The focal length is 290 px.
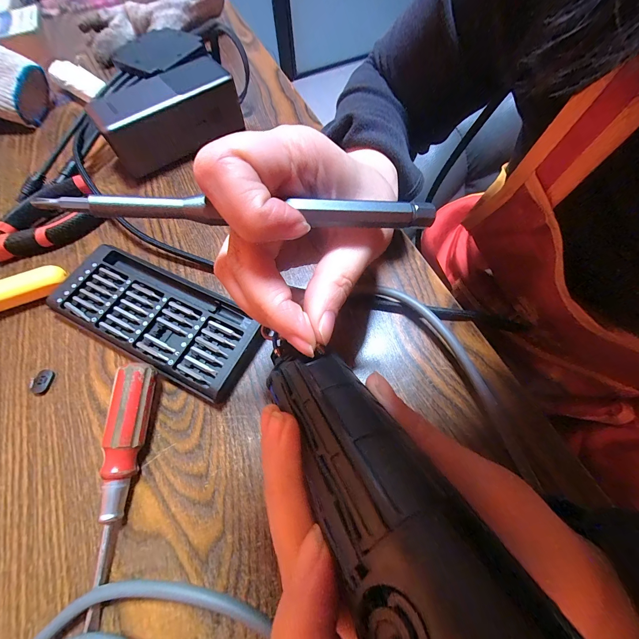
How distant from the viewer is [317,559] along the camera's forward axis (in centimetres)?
6.6

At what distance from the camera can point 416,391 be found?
0.192 m

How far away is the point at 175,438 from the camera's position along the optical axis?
183 millimetres

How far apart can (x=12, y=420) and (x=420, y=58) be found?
15.35 inches

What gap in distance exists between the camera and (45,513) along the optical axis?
16.7 centimetres

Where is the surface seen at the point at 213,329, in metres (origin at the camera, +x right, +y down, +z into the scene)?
(-0.073, 0.007, 0.201)

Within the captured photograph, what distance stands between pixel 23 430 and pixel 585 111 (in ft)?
1.204

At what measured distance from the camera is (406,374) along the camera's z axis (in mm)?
197

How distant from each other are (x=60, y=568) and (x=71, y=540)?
1.2cm

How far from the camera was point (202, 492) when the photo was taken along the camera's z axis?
0.170 m

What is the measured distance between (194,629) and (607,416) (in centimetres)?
40.8

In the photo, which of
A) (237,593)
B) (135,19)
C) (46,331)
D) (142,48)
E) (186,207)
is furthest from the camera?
(135,19)

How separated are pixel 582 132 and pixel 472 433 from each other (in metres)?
0.173

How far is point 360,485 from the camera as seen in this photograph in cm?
7.0

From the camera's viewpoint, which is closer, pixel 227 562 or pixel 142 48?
pixel 227 562

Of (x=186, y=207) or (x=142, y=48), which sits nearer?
(x=186, y=207)

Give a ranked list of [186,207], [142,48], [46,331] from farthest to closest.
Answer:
1. [142,48]
2. [46,331]
3. [186,207]

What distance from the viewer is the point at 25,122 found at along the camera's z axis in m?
0.323

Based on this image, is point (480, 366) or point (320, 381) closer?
point (320, 381)

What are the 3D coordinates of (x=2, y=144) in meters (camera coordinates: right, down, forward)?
(-0.348, -0.192, 0.321)

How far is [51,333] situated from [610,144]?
36.2cm

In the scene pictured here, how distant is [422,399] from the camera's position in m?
0.190

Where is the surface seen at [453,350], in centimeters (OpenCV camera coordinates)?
(9.3, 2.1, 20.4)
